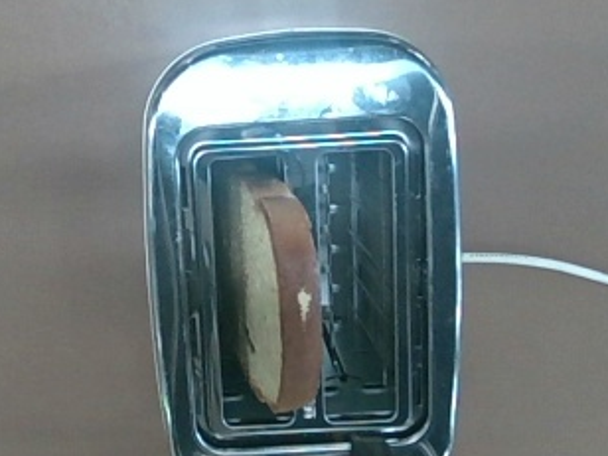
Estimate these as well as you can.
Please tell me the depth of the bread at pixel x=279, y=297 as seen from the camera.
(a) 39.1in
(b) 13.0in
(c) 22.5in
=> b
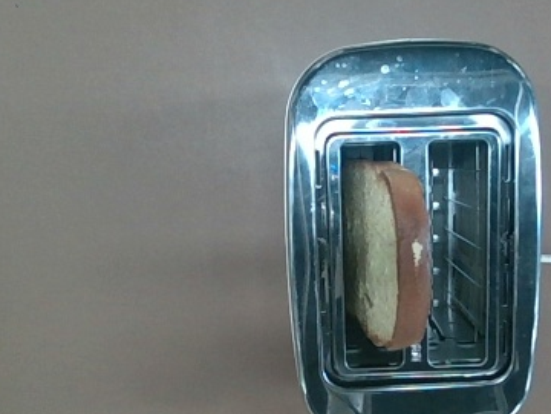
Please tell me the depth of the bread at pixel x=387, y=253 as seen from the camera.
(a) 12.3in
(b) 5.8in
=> a
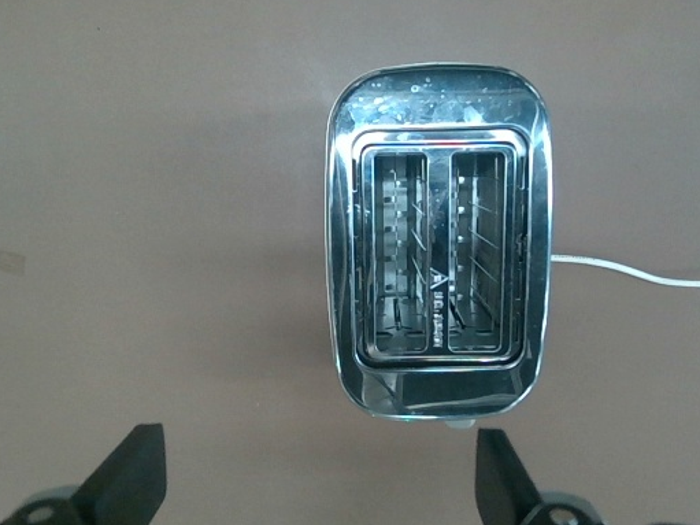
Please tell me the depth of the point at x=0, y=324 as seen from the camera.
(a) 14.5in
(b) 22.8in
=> b
